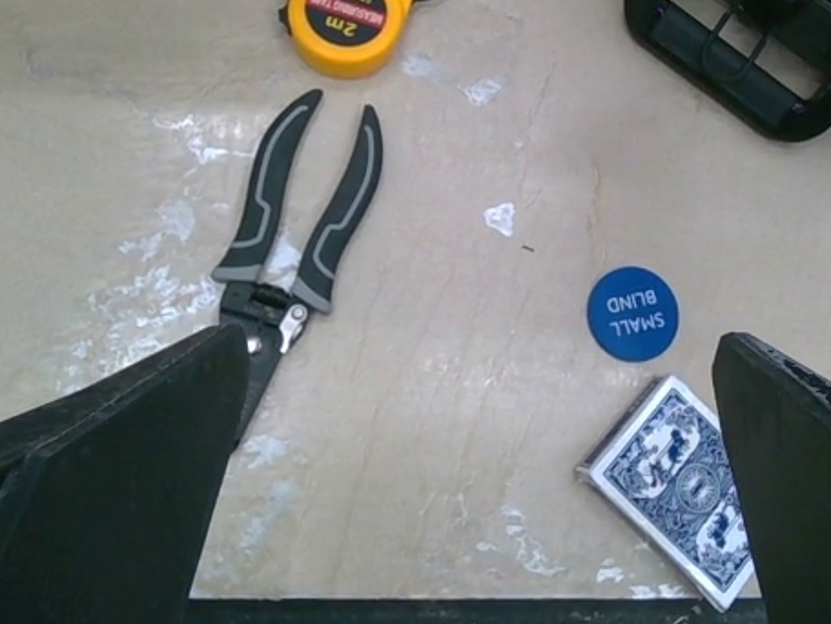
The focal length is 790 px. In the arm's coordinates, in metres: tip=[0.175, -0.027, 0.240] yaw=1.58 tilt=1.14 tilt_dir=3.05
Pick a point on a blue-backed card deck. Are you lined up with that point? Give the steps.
Blue-backed card deck: at (655, 466)
Going straight down, the gripper lands at: (390, 405)
Gap right in the image ≈ 0.124 m
Gap up in the image ≈ -0.027 m
Image right, in the arm's axes = (cos(yaw), sin(yaw)) = (cos(1.58), sin(1.58)) = (-0.009, 1.000)
Image up, in the arm's axes = (-sin(yaw), cos(yaw)) = (-1.000, -0.009)
Move = gap right * image right + gap up * image up = 0.124 * (-0.009, 1.000) + (-0.027) * (-1.000, -0.009) = (0.026, 0.124) m
Goal = tip + move = (0.175, -0.027) + (0.026, 0.124) = (0.201, 0.097) m
Distance to move = sqrt(0.026^2 + 0.124^2) = 0.127 m
Lined up (within 0.02 m)? 0.127 >= 0.02, so no
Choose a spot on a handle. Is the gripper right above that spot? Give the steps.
Handle: at (312, 287)
Going straight down, the gripper lands at: (390, 405)
Gap right in the image ≈ -0.040 m
Gap up in the image ≈ 0.051 m
Image right, in the arm's axes = (cos(yaw), sin(yaw)) = (cos(1.58), sin(1.58)) = (-0.009, 1.000)
Image up, in the arm's axes = (-sin(yaw), cos(yaw)) = (-1.000, -0.009)
Move = gap right * image right + gap up * image up = -0.040 * (-0.009, 1.000) + 0.051 * (-1.000, -0.009) = (-0.051, -0.040) m
Goal = tip + move = (0.175, -0.027) + (-0.051, -0.040) = (0.124, -0.067) m
Distance to move = sqrt((-0.051)^2 + (-0.040)^2) = 0.065 m
Lined up (within 0.02 m)? 0.065 >= 0.02, so no
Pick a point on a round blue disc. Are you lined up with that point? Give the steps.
Round blue disc: at (635, 309)
Going straight down, the gripper lands at: (390, 405)
Gap right in the image ≈ 0.121 m
Gap up in the image ≈ 0.050 m
Image right, in the arm's axes = (cos(yaw), sin(yaw)) = (cos(1.58), sin(1.58)) = (-0.009, 1.000)
Image up, in the arm's axes = (-sin(yaw), cos(yaw)) = (-1.000, -0.009)
Move = gap right * image right + gap up * image up = 0.121 * (-0.009, 1.000) + 0.050 * (-1.000, -0.009) = (-0.051, 0.121) m
Goal = tip + move = (0.175, -0.027) + (-0.051, 0.121) = (0.124, 0.094) m
Distance to move = sqrt((-0.051)^2 + 0.121^2) = 0.131 m
Lined up (within 0.02 m)? 0.131 >= 0.02, so no
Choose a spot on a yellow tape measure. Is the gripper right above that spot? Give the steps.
Yellow tape measure: at (345, 13)
Going straight down, the gripper lands at: (390, 405)
Gap right in the image ≈ -0.034 m
Gap up in the image ≈ 0.187 m
Image right, in the arm's axes = (cos(yaw), sin(yaw)) = (cos(1.58), sin(1.58)) = (-0.009, 1.000)
Image up, in the arm's axes = (-sin(yaw), cos(yaw)) = (-1.000, -0.009)
Move = gap right * image right + gap up * image up = -0.034 * (-0.009, 1.000) + 0.187 * (-1.000, -0.009) = (-0.187, -0.036) m
Goal = tip + move = (0.175, -0.027) + (-0.187, -0.036) = (-0.012, -0.063) m
Distance to move = sqrt((-0.187)^2 + (-0.036)^2) = 0.190 m
Lined up (within 0.02 m)? 0.190 >= 0.02, so no
